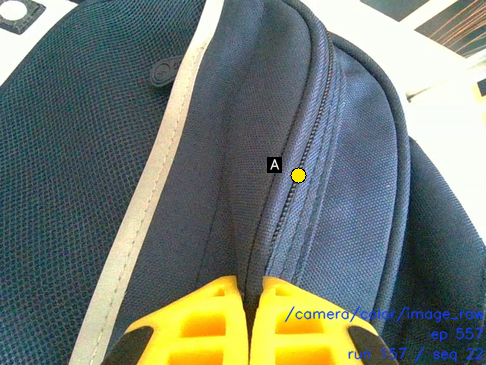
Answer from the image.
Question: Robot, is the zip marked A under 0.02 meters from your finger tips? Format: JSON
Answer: {"answer": false}

